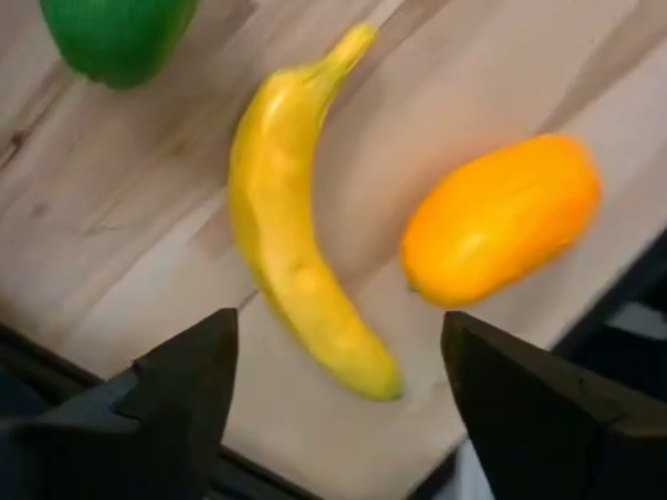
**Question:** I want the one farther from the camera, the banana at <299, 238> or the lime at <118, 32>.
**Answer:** banana

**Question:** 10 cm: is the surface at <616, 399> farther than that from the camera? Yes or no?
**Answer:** No.

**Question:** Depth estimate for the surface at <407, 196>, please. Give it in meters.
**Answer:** 0.249

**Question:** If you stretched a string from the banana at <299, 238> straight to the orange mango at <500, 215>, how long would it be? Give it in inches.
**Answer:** 3.6

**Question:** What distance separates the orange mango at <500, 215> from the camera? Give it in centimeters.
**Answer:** 20.4

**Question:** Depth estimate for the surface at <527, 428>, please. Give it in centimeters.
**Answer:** 7.6

